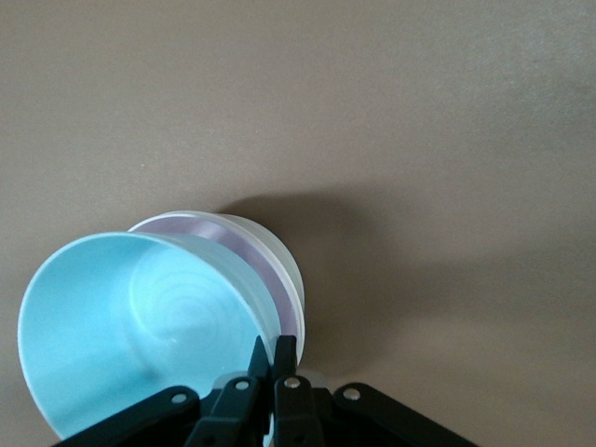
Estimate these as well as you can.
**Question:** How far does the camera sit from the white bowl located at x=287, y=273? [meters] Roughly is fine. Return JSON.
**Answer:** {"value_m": 0.19}

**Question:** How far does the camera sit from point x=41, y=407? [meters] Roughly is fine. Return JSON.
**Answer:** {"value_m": 0.16}

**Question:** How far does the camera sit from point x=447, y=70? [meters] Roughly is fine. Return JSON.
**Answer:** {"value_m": 0.18}

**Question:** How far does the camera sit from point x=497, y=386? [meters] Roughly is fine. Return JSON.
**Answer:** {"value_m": 0.21}

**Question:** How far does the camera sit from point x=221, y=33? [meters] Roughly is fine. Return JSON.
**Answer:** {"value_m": 0.20}

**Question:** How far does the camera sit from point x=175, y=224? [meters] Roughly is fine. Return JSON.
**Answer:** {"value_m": 0.20}

